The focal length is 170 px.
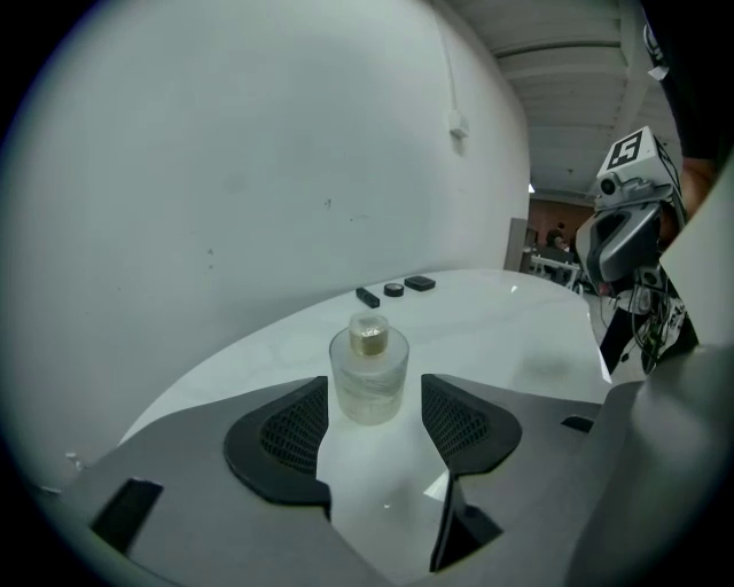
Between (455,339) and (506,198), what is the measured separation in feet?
4.447

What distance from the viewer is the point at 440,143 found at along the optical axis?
47.1cm

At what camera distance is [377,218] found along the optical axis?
1.402 ft

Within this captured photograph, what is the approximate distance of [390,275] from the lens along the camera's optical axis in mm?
513

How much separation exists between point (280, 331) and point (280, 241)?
6.89 inches

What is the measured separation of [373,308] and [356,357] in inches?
9.11

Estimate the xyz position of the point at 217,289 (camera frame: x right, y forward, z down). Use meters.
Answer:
(-0.287, 0.265, -0.008)

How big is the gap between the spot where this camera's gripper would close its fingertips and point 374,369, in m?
0.005

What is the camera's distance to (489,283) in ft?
1.630

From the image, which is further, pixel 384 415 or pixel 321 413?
pixel 384 415

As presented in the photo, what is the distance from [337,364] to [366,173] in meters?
0.423

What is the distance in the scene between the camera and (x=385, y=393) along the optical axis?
0.119 metres

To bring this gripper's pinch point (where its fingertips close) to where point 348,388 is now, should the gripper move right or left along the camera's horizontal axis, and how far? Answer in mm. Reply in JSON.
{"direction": "left", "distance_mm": 24}

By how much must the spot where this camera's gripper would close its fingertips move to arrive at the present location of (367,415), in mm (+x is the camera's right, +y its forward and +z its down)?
(-10, 16, 48)

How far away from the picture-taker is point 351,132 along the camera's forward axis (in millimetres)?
312

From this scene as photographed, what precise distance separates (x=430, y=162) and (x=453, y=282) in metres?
0.403

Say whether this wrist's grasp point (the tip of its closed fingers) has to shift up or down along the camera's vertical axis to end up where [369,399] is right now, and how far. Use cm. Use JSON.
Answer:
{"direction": "down", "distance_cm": 2.6}

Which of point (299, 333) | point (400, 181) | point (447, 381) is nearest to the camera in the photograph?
point (447, 381)

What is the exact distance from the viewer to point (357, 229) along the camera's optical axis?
1.325ft

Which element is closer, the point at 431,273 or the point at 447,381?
the point at 447,381

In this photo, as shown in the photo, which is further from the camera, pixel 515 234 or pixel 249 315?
pixel 515 234

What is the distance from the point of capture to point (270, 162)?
251 mm

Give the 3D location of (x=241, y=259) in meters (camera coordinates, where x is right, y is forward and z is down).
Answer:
(-0.240, 0.279, -0.064)

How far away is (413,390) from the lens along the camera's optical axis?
0.565 feet

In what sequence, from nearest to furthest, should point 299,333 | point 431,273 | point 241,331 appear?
point 299,333, point 241,331, point 431,273

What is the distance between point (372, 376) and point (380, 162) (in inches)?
18.67

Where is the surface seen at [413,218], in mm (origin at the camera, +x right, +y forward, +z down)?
(135, 497, -231)
